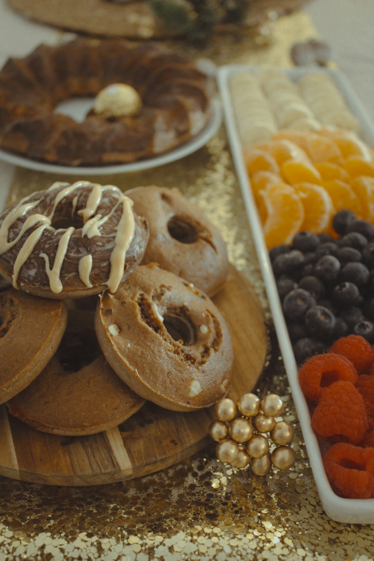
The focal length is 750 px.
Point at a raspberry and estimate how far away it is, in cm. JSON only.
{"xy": [340, 413], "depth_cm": 33.4}
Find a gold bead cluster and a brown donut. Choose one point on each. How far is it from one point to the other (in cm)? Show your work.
Gold bead cluster: at (251, 434), depth ≈ 34.9 cm
Brown donut: at (165, 340), depth ≈ 34.9 cm
Offset in the image plane ≈ 5.9 cm
Depth offset = 34.9 − 34.9 = 0.0 cm
Distance = √(offset in the image plane² + depth offset²) = √(5.9² + 0.0²) = 5.9 cm
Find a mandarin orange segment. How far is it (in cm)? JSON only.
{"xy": [282, 214], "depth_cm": 46.5}
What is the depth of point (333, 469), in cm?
32.5
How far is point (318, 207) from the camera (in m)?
0.467
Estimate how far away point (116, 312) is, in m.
0.348
